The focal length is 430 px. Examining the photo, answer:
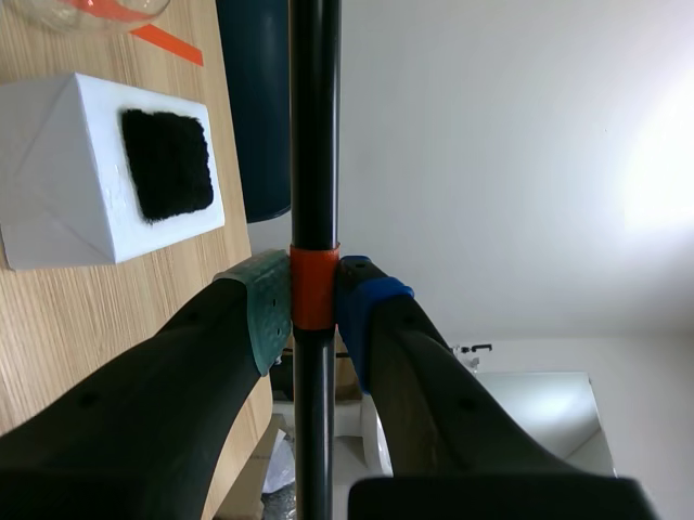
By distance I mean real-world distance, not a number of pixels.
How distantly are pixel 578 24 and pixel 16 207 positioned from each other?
4.729ft

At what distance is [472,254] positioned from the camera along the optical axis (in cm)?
194.1

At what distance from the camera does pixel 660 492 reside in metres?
1.973

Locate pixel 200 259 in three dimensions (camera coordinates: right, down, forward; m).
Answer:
(-0.180, 0.002, 0.495)

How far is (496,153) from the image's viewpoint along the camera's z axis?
1525 mm

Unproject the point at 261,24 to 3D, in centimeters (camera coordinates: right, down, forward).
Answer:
(-14.3, -36.4, 65.4)

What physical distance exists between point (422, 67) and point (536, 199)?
0.719 m

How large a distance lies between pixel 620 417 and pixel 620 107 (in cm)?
164.7

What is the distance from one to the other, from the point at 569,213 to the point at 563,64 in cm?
63.8

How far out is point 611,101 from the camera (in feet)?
4.446

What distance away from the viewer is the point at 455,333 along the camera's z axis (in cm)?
249.8

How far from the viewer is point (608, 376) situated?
2316 mm

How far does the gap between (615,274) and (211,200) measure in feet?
6.923

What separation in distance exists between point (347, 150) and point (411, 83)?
32.5 centimetres

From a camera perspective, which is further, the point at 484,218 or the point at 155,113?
the point at 484,218

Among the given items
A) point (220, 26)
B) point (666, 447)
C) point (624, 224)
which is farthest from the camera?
point (666, 447)

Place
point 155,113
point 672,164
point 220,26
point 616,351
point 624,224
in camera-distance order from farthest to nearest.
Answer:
1. point 616,351
2. point 624,224
3. point 672,164
4. point 220,26
5. point 155,113

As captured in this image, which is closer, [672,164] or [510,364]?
[672,164]

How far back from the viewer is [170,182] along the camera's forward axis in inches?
11.97

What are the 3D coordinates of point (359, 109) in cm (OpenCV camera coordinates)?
(1.8, -49.9, 143.1)

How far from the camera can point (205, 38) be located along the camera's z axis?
0.539 meters

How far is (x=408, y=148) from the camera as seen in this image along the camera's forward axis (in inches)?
60.22

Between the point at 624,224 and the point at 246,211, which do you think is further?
the point at 624,224
